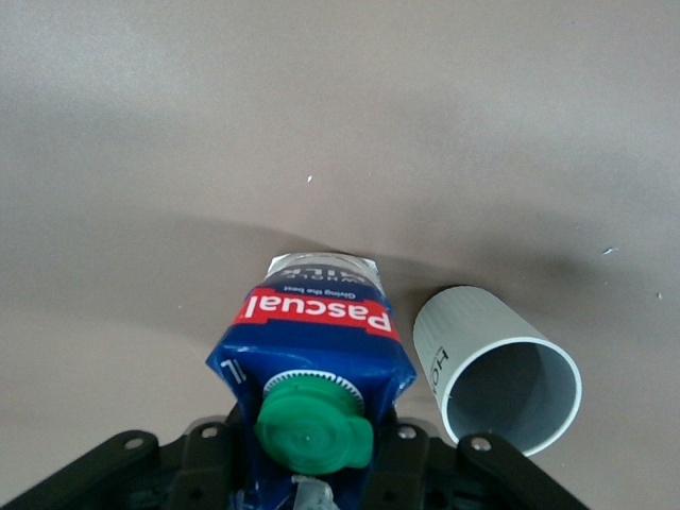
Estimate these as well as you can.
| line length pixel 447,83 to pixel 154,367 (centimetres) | 30.3 |
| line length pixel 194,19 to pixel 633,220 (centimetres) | 34.1 |
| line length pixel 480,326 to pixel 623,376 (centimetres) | 19.1 |
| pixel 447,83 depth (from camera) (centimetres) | 27.6 |
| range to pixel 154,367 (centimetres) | 32.3 |
